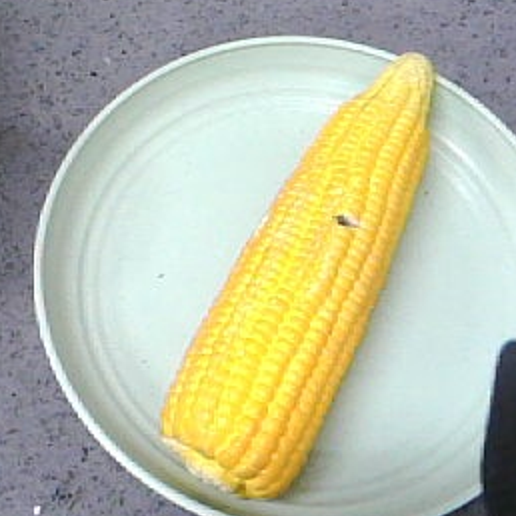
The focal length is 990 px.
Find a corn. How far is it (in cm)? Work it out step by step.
Position in the image: (283, 329)
Edges: (250, 238), (377, 297)
Apparent span = sqrt((377 - 250)^2 + (297 - 238)^2) = 140 px
True span: about 4.7 cm
Depth = focal length * true span / apparent span = 990 * 4.7 / 140 = 33.2 cm
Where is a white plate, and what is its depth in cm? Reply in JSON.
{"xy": [167, 183], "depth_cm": 39.4}
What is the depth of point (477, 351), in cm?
36.0
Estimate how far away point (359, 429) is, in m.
0.35
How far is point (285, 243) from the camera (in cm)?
33.7
